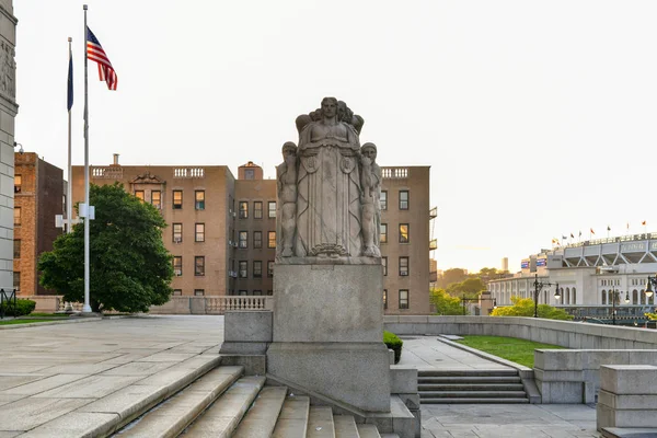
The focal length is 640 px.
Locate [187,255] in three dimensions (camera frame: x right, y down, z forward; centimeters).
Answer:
(-1429, 373, 6519)

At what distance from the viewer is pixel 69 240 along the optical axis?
35906 millimetres

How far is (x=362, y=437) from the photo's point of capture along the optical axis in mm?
9367

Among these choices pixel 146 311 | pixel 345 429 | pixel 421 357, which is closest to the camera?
pixel 345 429

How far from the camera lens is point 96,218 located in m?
37.0

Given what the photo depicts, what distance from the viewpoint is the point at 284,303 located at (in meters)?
10.9

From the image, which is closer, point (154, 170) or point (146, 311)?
point (146, 311)

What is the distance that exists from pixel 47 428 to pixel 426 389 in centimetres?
1323

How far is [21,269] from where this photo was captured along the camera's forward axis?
60.2 m

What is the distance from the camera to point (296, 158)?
1141cm

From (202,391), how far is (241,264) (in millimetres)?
62303

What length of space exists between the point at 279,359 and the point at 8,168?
23938 millimetres

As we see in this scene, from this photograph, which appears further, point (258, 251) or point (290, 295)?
point (258, 251)

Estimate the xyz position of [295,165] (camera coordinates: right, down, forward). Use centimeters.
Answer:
(-59, -94, 1138)

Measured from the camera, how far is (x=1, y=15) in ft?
90.4

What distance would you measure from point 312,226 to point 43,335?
938 cm

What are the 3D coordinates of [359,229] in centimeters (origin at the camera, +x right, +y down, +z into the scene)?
(54, 18, 1111)

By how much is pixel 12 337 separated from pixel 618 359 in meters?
14.9

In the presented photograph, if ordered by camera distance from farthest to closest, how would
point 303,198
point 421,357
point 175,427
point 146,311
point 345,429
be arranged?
point 146,311, point 421,357, point 303,198, point 345,429, point 175,427

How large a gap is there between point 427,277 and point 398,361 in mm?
47291

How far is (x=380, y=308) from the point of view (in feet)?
35.4

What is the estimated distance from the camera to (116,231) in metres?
36.9

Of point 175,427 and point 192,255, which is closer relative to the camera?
point 175,427
